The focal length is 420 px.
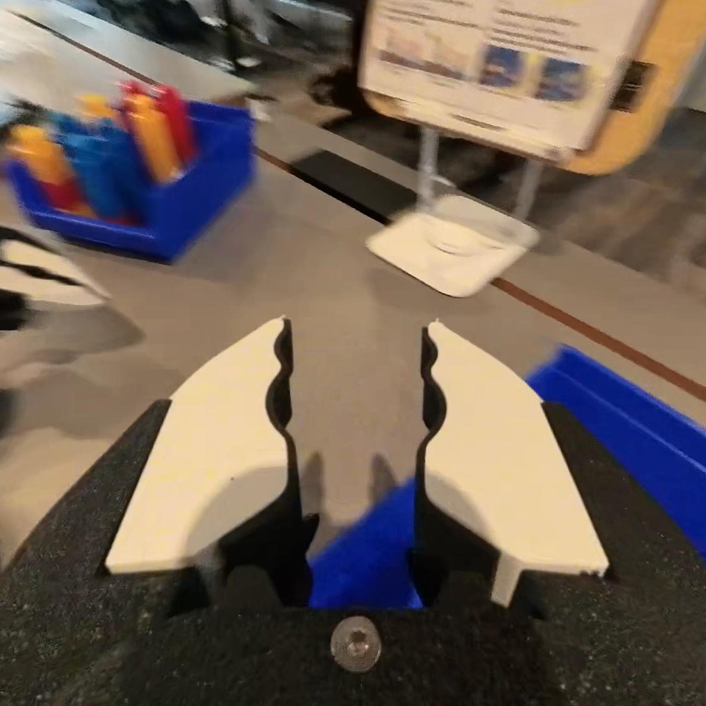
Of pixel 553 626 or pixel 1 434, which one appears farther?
pixel 1 434

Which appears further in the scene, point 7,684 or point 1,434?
point 1,434

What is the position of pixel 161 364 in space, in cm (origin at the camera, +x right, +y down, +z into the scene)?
(-20.6, 1.2, 44.9)

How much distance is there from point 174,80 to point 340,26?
163.84 inches

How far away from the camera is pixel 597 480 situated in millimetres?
73

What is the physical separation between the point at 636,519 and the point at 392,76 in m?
0.578

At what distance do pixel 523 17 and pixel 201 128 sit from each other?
1.675ft

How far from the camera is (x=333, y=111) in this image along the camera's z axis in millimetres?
2750

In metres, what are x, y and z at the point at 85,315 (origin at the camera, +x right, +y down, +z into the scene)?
(-0.317, -0.044, 0.496)

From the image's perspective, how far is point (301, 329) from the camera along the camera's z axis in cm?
48.9

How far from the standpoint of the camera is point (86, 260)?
56.5 centimetres

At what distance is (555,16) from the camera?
409 mm

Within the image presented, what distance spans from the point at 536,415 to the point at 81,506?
87 millimetres

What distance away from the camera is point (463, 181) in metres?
2.118

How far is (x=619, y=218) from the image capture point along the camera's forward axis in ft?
6.421

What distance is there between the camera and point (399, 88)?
1.684 ft

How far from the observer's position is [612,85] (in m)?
0.405

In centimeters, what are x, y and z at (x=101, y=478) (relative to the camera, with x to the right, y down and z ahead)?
(-4.5, 2.2, 7.4)

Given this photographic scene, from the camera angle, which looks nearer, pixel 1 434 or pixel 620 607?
pixel 620 607

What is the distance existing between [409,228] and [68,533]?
0.618m
